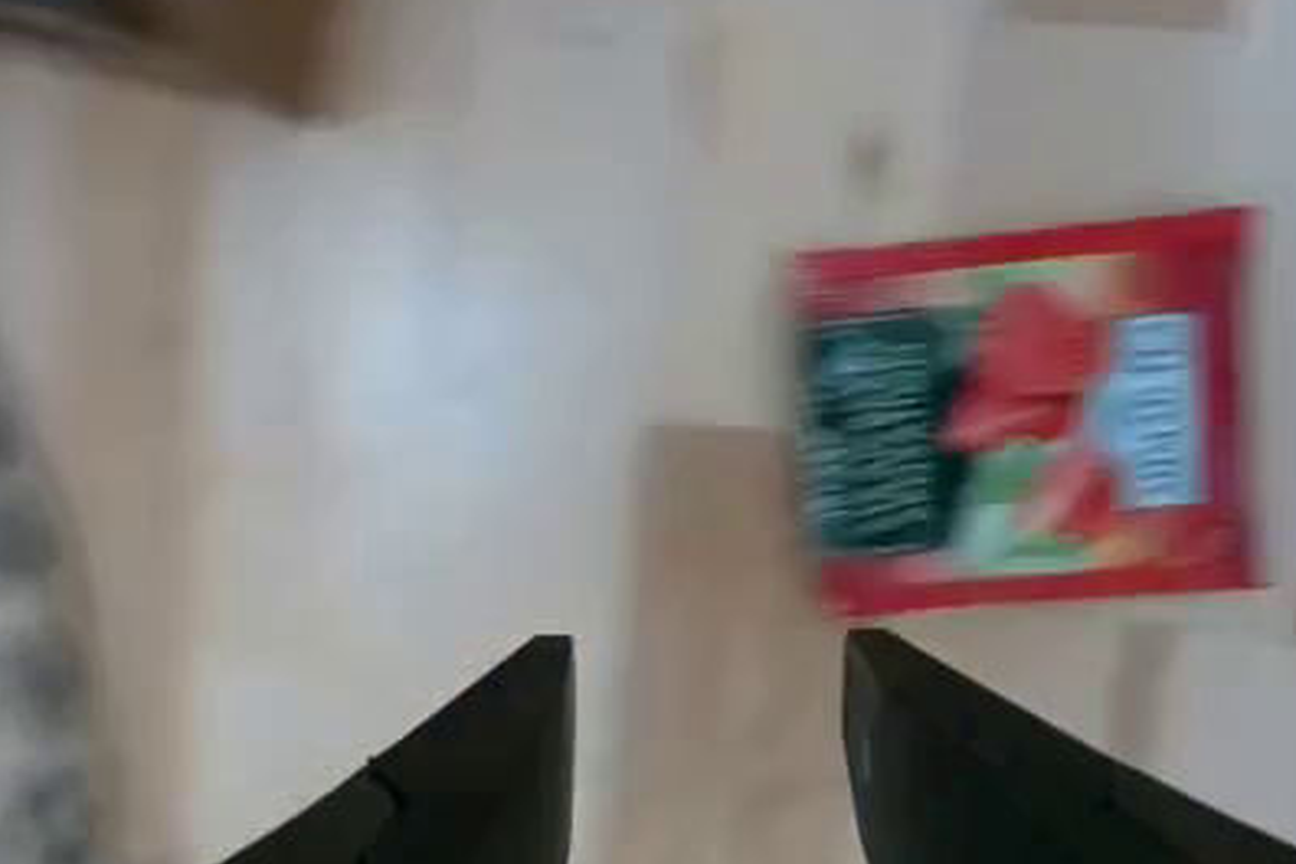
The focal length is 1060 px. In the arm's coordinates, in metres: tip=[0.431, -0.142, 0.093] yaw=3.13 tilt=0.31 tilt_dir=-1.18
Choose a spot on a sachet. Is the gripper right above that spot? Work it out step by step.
Sachet: pixel (1026, 410)
Spot straight below the gripper: (735, 576)
Error right in the picture ≈ 0.048 m
Error up in the picture ≈ 0.030 m
Picture right, in the arm's axes = (cos(yaw), sin(yaw)) = (cos(3.13), sin(3.13)) = (-1.000, 0.012)
Picture up, in the arm's axes = (-sin(yaw), cos(yaw)) = (-0.012, -1.000)
Move = error right × picture right + error up × picture up = 0.048 × (-1.000, 0.012) + 0.030 × (-0.012, -1.000) = (-0.048, -0.029) m
New position = tip + move = (0.431, -0.142) + (-0.048, -0.029) = (0.383, -0.171) m
Length of the move = √((-0.048)² + (-0.029)²) = 0.056 m
Lined up (within 0.02 m)? 0.056 ≥ 0.02, so no
